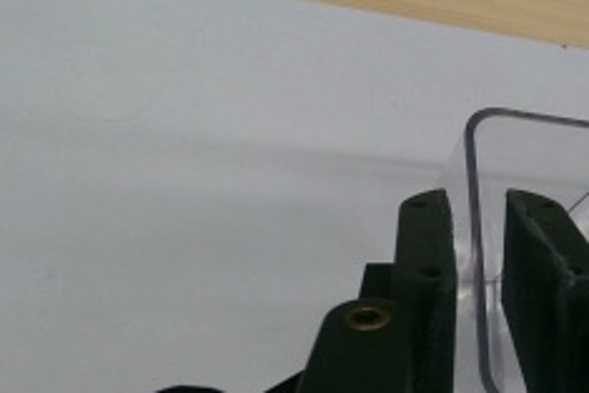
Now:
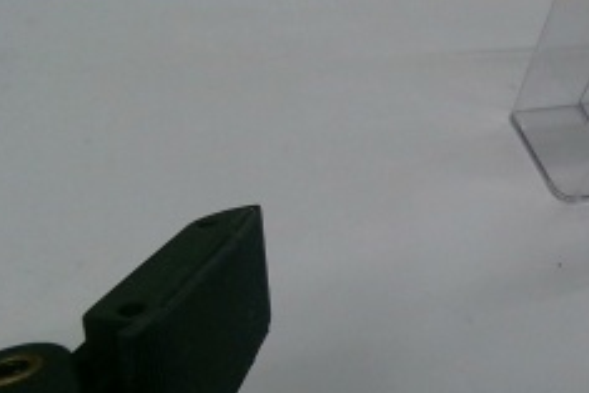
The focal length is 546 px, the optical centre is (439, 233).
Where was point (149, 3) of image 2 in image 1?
out of view
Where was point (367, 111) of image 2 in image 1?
[193, 233]
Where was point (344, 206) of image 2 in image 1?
[85, 387]
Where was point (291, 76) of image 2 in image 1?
[119, 154]
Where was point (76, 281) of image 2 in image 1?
out of view
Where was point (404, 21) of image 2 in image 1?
[320, 90]
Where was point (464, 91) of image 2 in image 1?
[347, 224]
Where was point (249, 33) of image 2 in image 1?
[96, 72]
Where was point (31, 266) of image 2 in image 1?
out of view
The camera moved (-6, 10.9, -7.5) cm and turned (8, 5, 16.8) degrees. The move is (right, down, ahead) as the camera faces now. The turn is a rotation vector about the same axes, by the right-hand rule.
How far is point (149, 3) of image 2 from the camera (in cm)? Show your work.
Match in image 1: out of view, so can't triangulate
Depth ≈ 26.9 cm
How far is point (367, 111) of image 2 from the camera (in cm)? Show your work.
Match in image 1: (193, 233)
Lens distortion: small
With the camera's turn undone = (193, 233) rotated by (-8, -5, -16.8) degrees = (151, 394)
Parallax in y = 394 - 111 = 283 px
Pixels from centre = 394 - 233 = 161 px
Depth = (focal length * move down - pixels from centre * move ahead) / parallax = (546 * 10.9 - 161 * (-7.5)) / 283 = (5951.4 - (-1207.5)) / 283 = 7158.9 / 283 = 25.3 cm
